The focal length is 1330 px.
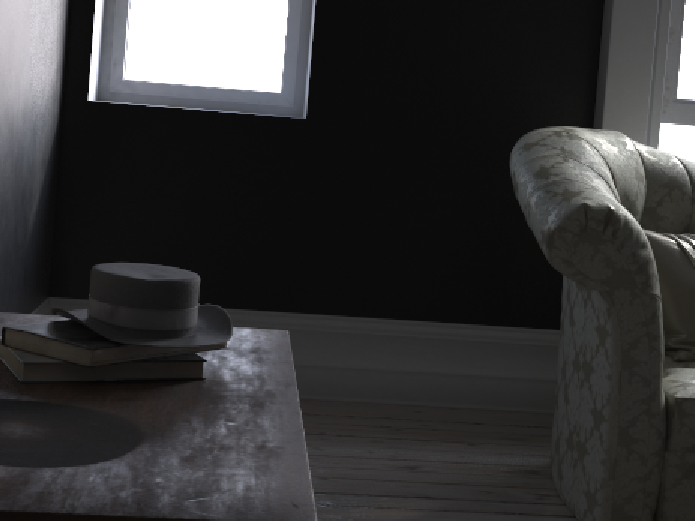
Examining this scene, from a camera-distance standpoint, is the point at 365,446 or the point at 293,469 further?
the point at 365,446

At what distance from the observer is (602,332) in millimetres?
3704

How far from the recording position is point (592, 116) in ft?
17.1

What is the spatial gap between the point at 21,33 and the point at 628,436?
7.04 feet

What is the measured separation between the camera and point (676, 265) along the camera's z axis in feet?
13.7

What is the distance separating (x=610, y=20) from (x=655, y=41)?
0.67 feet

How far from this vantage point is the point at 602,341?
370 cm

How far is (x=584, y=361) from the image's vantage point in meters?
3.87

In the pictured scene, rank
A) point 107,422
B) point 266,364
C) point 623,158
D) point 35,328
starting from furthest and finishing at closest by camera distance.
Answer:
point 623,158
point 266,364
point 35,328
point 107,422

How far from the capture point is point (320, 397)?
521 cm

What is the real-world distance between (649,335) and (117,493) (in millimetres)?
2429

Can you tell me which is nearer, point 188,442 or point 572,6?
point 188,442

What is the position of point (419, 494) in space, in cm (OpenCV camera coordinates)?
(22, 70, 404)

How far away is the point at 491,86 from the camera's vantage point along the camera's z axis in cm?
516

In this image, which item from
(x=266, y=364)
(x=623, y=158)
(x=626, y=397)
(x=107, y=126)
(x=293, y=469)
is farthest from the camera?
(x=107, y=126)

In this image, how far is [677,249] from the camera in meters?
4.20

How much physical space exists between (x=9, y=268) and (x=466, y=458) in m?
1.61

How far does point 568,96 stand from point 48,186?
6.60ft

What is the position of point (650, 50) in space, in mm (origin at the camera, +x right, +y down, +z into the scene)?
(1170, -809, 5045)

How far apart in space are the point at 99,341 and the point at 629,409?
205 cm

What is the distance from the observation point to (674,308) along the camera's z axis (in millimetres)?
4115

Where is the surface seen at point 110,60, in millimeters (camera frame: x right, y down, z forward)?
(-949, -801, 5341)

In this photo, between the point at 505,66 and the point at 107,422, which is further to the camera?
the point at 505,66
